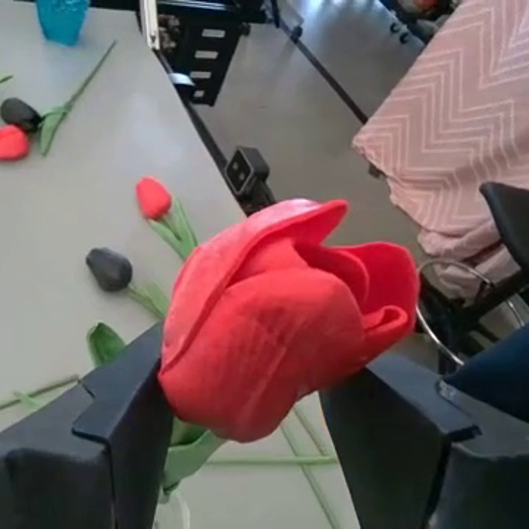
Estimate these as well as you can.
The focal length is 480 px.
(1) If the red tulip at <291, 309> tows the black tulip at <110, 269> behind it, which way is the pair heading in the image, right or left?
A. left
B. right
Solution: B. right
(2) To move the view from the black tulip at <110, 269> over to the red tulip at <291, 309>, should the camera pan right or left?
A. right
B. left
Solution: A. right
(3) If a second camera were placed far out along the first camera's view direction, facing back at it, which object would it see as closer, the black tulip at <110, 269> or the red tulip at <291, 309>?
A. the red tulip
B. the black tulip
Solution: B. the black tulip
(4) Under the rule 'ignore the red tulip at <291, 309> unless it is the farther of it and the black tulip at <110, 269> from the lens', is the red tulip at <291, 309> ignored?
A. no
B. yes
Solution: B. yes
